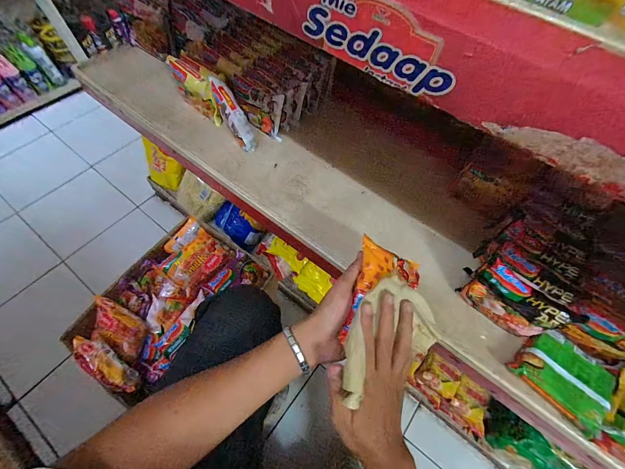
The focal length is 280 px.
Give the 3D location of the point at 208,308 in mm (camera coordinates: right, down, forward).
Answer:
(-153, 109, 417)

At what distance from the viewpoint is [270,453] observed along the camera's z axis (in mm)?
755

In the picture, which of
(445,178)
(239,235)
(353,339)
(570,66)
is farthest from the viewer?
(239,235)

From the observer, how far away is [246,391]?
0.323 meters

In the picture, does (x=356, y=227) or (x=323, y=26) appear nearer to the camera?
(x=323, y=26)

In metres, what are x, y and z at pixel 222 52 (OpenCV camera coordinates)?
(-0.214, -0.432, 0.670)

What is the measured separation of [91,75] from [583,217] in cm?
114.4

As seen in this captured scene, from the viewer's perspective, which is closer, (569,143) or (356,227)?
(569,143)

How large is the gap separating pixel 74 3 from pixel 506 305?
8.648ft

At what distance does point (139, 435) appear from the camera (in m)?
0.272

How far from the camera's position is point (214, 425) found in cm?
30.5

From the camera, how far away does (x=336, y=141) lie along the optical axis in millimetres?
701

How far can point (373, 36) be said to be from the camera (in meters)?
0.197

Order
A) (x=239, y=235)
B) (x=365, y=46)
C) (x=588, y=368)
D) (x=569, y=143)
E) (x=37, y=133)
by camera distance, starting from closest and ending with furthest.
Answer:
1. (x=569, y=143)
2. (x=365, y=46)
3. (x=588, y=368)
4. (x=239, y=235)
5. (x=37, y=133)

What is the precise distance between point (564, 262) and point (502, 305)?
0.401ft

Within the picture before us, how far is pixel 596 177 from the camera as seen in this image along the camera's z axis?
6.74 inches

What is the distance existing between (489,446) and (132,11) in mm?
1436

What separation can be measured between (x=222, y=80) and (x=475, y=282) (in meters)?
0.644

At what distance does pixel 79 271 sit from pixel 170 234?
0.732 meters

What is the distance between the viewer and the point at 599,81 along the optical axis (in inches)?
5.72

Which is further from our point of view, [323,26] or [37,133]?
[37,133]

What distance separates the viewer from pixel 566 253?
1.527ft

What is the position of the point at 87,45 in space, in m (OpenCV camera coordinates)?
(-1.238, -1.043, 1.557)
